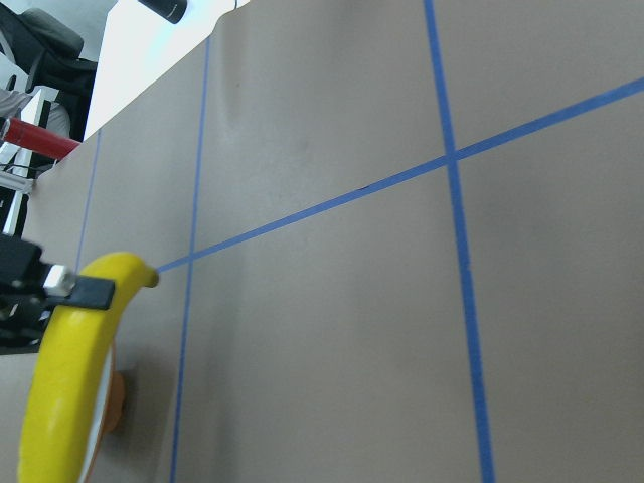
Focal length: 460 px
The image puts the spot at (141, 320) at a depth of 71cm.
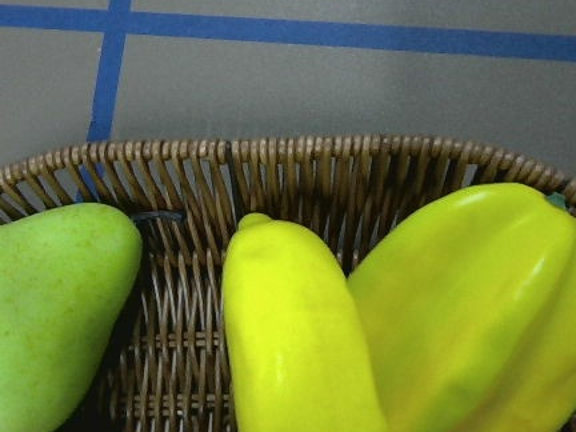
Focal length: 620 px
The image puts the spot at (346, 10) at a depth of 25cm.
